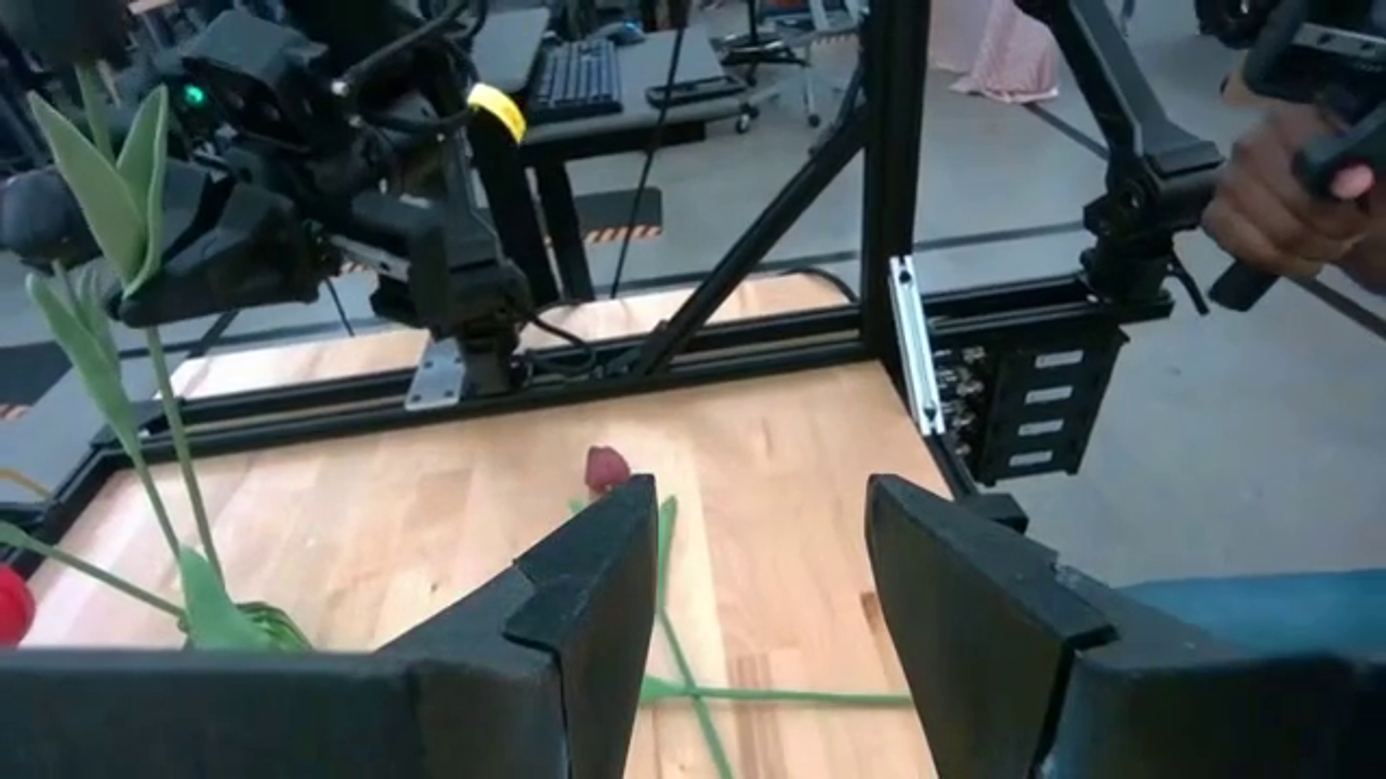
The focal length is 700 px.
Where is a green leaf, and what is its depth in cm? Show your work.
Pixel: (94, 180)
Edges: (59, 113), (140, 269)
Size in pixels = √((140 - 59)² + (269 - 113)²) = 176 px
True size ≈ 6.5 cm
Depth = focal length × true size / size in pixels = 700 × 6.5 / 176 = 25.9 cm
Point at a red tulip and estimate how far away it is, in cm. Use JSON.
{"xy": [603, 468], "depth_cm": 54.6}
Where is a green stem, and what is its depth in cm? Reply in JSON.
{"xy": [94, 85], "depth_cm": 25.5}
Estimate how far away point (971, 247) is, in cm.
261.6
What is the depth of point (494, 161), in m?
1.135
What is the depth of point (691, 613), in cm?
46.7
